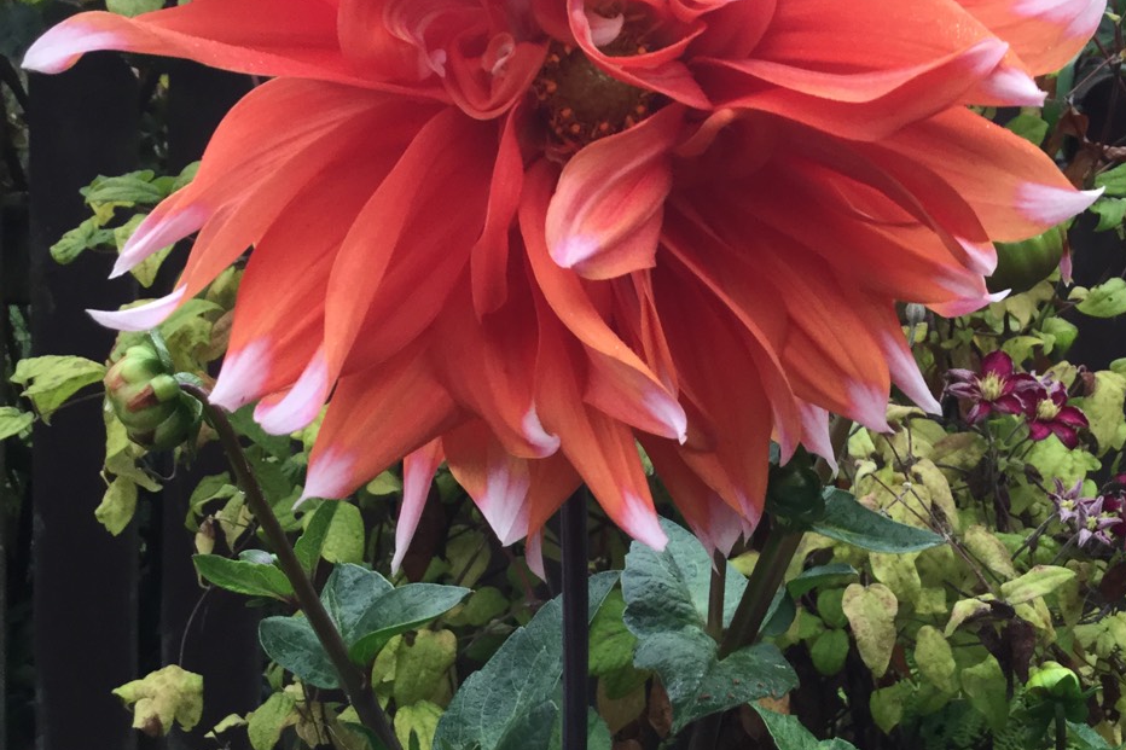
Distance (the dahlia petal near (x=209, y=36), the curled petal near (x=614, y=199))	0.102 metres.
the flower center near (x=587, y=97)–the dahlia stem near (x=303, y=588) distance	0.171 metres.
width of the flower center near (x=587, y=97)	0.028 metres.
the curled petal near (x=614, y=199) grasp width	0.024 metres.
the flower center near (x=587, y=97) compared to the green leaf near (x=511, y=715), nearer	The flower center.
